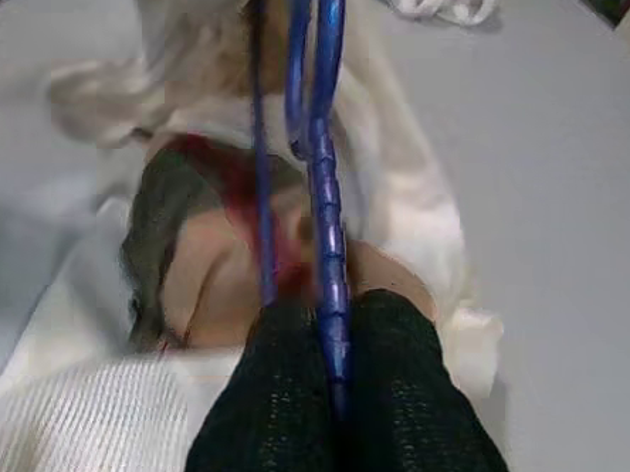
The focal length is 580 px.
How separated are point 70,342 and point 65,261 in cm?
4.7

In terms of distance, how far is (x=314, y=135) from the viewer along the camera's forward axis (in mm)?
107

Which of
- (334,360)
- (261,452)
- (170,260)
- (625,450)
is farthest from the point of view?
(625,450)

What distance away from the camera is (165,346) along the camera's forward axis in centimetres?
21.7

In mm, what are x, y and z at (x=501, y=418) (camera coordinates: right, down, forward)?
(86, 85, 265)

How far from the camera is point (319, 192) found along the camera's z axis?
3.91 inches

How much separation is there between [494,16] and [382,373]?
2.261 feet

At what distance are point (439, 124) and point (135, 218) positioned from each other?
296 mm

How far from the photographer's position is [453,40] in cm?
58.5

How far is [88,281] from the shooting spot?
252 mm

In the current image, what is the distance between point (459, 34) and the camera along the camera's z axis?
60.1 centimetres

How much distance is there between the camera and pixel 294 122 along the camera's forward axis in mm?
134

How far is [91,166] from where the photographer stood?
1.012 feet

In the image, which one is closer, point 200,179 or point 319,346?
point 319,346

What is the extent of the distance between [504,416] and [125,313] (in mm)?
179

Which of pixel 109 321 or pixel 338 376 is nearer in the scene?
pixel 338 376

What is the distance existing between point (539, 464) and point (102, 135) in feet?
0.936

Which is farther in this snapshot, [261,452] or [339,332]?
[339,332]

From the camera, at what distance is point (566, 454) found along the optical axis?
26.1 centimetres

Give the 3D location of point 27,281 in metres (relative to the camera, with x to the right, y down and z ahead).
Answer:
(-0.129, 0.020, 0.246)

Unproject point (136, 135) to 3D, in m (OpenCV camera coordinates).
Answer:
(-0.106, -0.060, 0.333)

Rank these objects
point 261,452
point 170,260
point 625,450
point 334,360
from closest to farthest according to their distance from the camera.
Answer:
1. point 261,452
2. point 334,360
3. point 170,260
4. point 625,450
